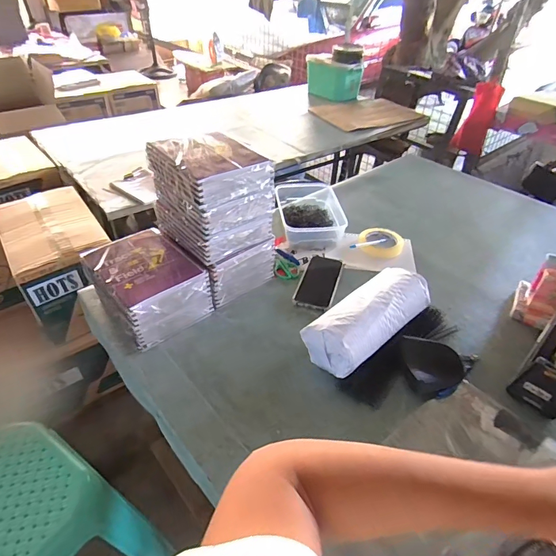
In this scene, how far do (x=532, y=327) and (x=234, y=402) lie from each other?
62.6 centimetres

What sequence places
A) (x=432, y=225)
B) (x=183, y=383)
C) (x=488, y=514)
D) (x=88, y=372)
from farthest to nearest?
1. (x=88, y=372)
2. (x=432, y=225)
3. (x=183, y=383)
4. (x=488, y=514)

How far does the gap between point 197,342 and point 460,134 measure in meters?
2.268

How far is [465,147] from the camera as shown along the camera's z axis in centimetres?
238.9

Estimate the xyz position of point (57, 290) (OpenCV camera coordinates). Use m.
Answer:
(-0.656, 0.038, 1.162)

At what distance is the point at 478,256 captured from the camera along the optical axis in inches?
39.48

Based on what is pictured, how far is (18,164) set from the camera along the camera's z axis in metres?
1.602

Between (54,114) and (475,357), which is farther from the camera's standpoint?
(54,114)

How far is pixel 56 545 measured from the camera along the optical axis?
2.396ft

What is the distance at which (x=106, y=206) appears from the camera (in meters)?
1.357

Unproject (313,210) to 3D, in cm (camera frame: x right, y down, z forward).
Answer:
(9.9, -19.0, 109.7)

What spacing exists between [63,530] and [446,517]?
2.504ft

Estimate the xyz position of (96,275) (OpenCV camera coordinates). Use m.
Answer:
(-0.326, -0.004, 0.704)

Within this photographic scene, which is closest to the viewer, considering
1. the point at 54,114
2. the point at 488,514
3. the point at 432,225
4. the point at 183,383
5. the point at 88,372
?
the point at 488,514

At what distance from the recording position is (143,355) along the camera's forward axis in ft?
2.273

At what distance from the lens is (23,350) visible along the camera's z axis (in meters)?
1.349

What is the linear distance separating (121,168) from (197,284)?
3.489ft

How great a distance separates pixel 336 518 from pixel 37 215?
136.2cm

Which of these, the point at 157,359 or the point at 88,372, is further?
the point at 88,372

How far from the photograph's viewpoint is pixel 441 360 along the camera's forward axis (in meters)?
0.684

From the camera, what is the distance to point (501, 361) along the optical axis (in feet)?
2.381

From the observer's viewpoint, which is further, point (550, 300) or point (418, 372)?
point (550, 300)

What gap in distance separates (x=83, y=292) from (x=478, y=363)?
0.799 meters
